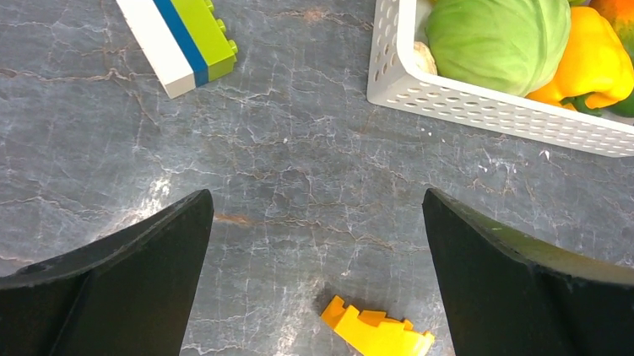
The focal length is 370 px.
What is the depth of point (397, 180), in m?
0.29
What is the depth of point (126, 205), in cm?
23.2
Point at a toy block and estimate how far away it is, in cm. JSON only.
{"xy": [151, 31], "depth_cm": 22.1}
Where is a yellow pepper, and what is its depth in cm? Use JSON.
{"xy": [591, 83], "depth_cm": 26.8}
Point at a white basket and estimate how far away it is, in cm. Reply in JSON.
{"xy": [404, 89], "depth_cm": 24.1}
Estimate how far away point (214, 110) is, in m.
0.26
